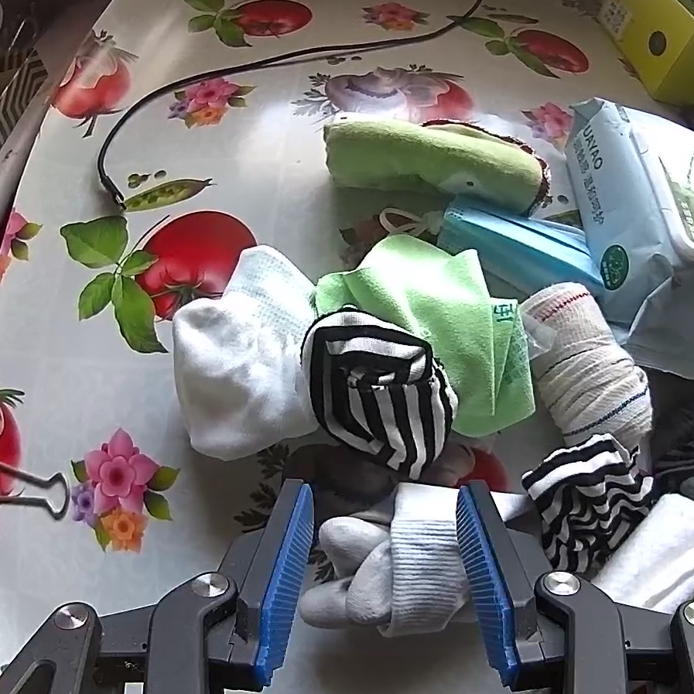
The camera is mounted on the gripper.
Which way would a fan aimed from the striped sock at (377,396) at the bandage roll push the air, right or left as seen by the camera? right
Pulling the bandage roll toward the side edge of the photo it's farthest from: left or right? left
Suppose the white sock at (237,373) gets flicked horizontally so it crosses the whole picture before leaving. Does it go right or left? right
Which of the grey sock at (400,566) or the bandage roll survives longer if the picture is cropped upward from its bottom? the bandage roll
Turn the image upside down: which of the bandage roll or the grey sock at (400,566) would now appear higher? the grey sock
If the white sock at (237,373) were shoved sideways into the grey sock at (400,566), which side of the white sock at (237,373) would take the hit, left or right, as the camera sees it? right
